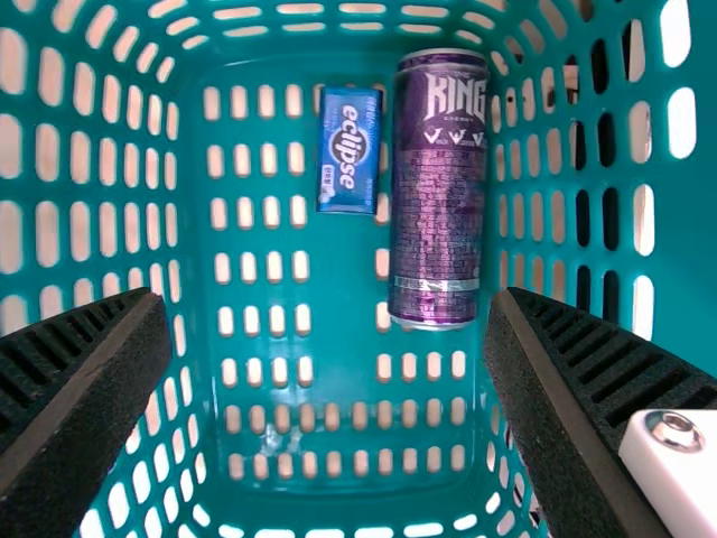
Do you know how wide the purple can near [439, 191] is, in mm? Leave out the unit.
54

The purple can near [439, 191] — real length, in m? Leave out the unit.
0.157

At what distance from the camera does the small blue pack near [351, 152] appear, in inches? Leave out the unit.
10.8

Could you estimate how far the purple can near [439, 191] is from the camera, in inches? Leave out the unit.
9.7

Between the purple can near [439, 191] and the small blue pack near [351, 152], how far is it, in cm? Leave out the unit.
6.4

